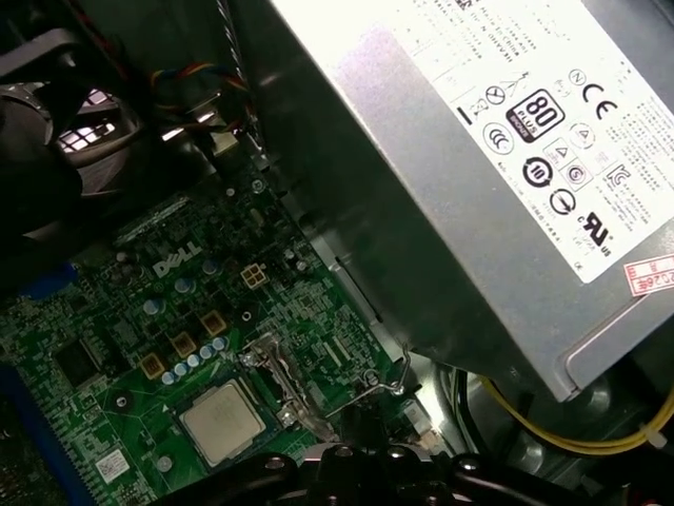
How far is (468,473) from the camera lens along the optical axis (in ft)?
0.332

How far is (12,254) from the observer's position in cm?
15.4

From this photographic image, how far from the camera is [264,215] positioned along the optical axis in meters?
0.228

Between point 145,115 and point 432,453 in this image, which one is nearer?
point 145,115

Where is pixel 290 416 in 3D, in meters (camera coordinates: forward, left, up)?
(0.212, 0.024, -0.081)

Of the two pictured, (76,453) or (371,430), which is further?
(76,453)

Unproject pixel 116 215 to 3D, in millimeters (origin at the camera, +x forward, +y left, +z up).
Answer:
(172, 92, 18)

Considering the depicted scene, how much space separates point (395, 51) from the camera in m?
0.091

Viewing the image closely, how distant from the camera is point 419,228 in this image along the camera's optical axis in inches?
3.71

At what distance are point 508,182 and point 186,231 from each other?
0.179 metres

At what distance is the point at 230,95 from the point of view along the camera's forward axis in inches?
7.57

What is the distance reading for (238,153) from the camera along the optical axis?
0.216 metres

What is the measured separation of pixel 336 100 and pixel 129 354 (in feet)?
0.598

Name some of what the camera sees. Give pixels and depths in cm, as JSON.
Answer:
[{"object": "cpu", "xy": [222, 423], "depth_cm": 20.5}]

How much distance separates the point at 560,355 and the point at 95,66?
0.396ft

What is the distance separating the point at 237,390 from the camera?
207mm

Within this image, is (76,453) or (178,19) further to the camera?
(76,453)

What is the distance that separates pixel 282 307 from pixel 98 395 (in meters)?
0.102
